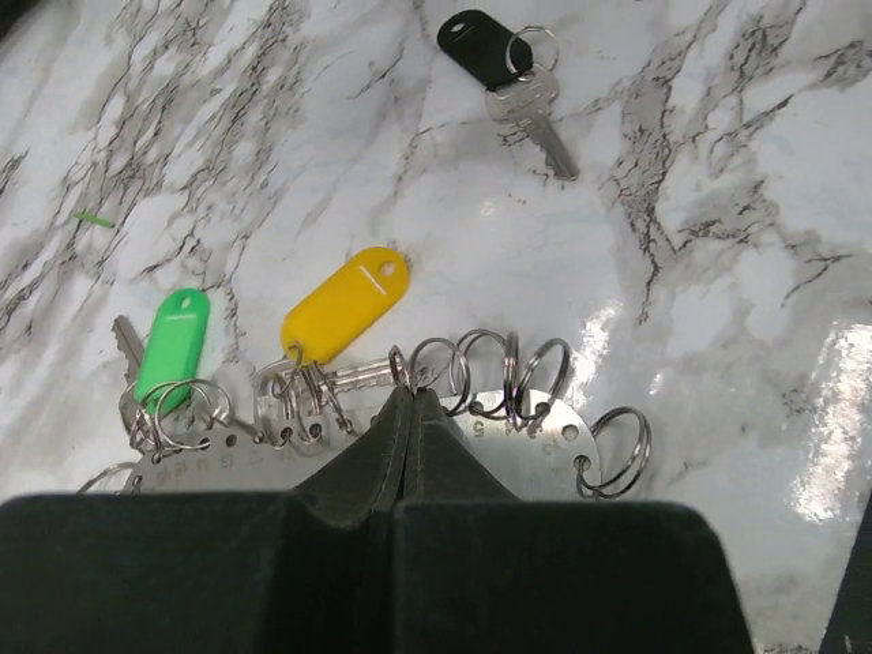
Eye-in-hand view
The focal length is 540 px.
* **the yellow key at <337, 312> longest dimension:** 5 cm
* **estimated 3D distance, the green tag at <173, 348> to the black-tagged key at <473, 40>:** 16 cm
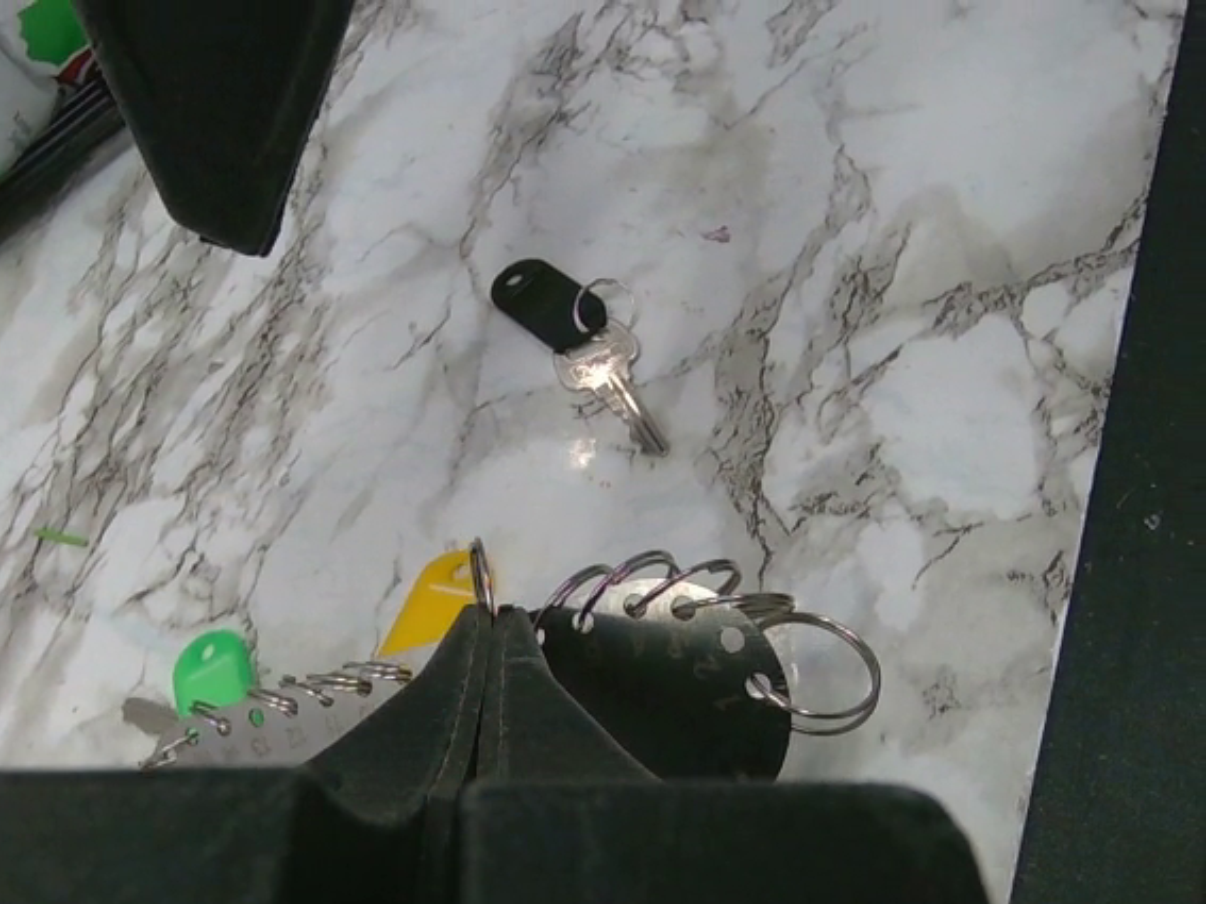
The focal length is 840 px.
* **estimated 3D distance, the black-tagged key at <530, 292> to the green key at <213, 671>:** 15 cm
